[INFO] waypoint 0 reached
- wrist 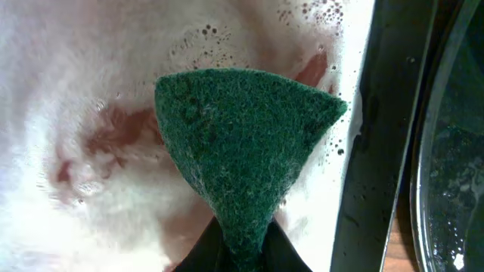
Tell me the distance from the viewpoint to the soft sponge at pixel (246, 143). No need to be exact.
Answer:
0.07 metres
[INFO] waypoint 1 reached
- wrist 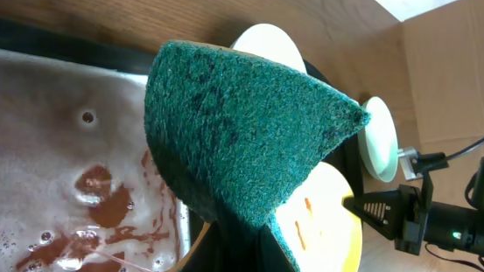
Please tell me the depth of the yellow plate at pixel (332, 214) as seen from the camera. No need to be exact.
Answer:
0.44 metres
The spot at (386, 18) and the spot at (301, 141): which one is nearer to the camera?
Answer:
The spot at (301, 141)
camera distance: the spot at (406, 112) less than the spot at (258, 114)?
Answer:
No
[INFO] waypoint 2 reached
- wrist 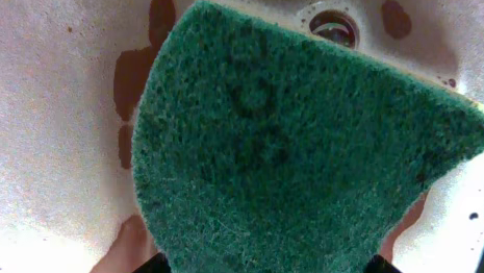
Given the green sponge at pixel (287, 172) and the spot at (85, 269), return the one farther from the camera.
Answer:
The spot at (85, 269)
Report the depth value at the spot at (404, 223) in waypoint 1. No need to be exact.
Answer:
0.37 metres
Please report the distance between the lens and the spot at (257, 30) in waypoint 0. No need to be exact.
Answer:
0.11 metres
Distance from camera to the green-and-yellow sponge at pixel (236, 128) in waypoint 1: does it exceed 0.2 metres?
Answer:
No
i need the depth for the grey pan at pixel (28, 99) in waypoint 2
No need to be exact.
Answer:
0.09 metres
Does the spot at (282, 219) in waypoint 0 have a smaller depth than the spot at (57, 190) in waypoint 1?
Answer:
Yes
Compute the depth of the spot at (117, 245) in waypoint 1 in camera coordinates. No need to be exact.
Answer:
0.22 metres
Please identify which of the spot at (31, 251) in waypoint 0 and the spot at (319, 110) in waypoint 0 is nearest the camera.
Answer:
The spot at (319, 110) in waypoint 0
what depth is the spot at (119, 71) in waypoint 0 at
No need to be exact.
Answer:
0.11 metres
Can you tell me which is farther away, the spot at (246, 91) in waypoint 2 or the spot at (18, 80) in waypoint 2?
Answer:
The spot at (18, 80) in waypoint 2
